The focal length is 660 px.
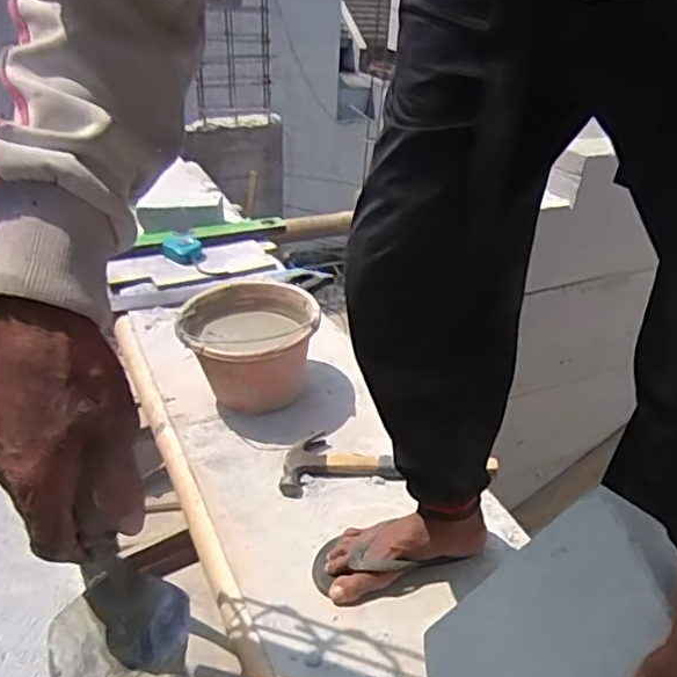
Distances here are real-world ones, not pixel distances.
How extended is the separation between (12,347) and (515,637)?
36.5cm

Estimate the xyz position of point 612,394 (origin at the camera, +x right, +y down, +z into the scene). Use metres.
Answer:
(0.519, 0.108, 1.211)

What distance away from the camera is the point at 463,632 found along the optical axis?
0.481m

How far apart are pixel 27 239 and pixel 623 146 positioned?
0.389 meters

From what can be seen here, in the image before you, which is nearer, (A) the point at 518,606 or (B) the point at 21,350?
(B) the point at 21,350

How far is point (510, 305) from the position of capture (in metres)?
0.725

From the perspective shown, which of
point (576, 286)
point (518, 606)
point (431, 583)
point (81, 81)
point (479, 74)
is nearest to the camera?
point (81, 81)

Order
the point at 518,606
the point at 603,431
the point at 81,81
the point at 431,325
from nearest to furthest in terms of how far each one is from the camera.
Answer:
the point at 81,81 < the point at 518,606 < the point at 431,325 < the point at 603,431

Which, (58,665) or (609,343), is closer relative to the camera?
(58,665)

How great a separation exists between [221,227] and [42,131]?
1.409 meters

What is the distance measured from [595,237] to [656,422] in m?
0.564

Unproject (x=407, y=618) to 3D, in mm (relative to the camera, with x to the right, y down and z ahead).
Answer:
(88, 358, 799)

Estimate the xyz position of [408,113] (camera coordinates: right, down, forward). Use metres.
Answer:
(0.060, -0.184, 0.576)

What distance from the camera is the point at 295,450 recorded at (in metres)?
1.068

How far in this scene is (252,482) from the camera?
1040mm

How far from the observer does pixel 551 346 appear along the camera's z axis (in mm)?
1122

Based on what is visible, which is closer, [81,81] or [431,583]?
[81,81]

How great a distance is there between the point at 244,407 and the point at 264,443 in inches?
2.91

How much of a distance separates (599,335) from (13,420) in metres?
0.983

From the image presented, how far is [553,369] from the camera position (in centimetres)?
116.0

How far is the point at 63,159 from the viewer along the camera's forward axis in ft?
1.103

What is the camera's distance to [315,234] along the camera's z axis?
7.188 feet

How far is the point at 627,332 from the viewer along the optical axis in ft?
3.604
